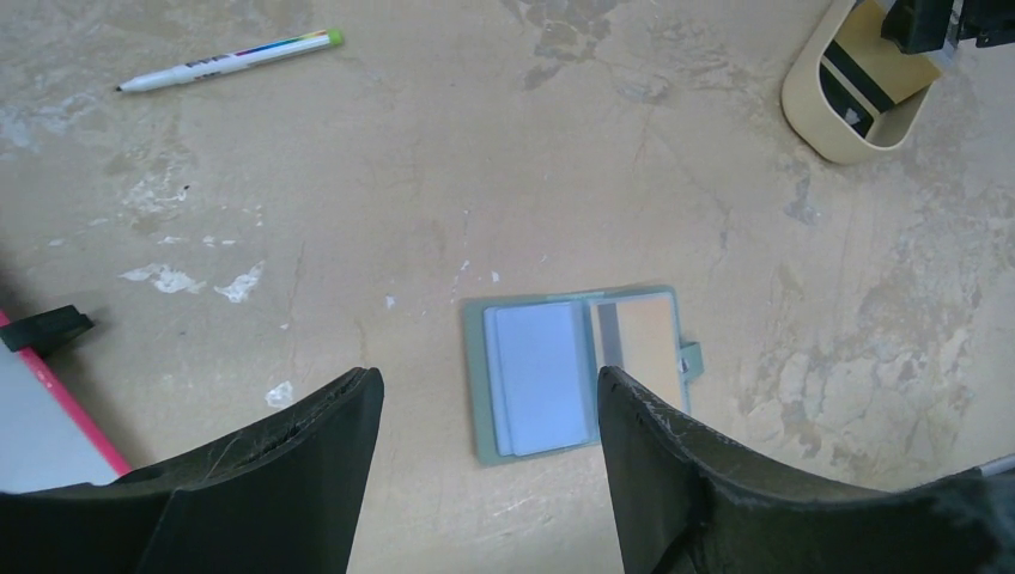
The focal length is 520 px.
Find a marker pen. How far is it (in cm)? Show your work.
Location: (228, 57)
Opposite edges: (119, 90), (341, 35)
Size in the image = sqrt((341 - 119)^2 + (90 - 35)^2) = 229 px
Actual size ≈ 13.2 cm
Depth = focal length * actual size / size in the image = 520 * 13.2 / 229 = 30.0 cm
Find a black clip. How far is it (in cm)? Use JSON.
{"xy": [46, 325], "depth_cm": 25.1}
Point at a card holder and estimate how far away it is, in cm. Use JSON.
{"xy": [583, 371], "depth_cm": 34.6}
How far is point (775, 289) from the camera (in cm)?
41.0
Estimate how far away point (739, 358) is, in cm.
39.4
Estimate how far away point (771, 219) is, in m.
0.417
